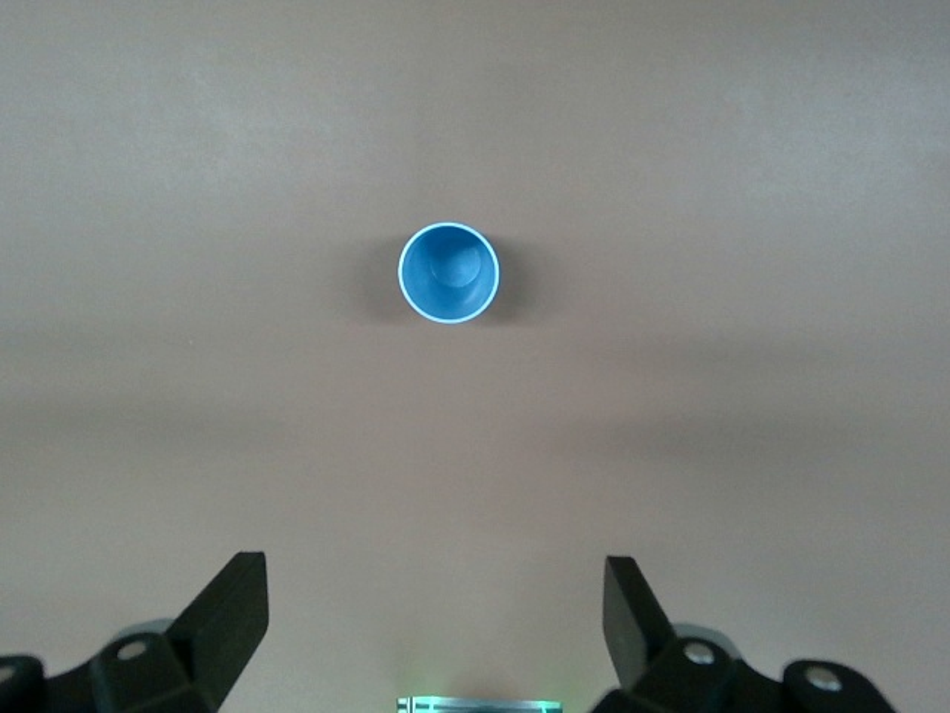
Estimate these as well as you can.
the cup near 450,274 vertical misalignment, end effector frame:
up: 3.7 inches
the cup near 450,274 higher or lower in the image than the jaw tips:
higher
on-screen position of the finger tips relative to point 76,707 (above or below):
above
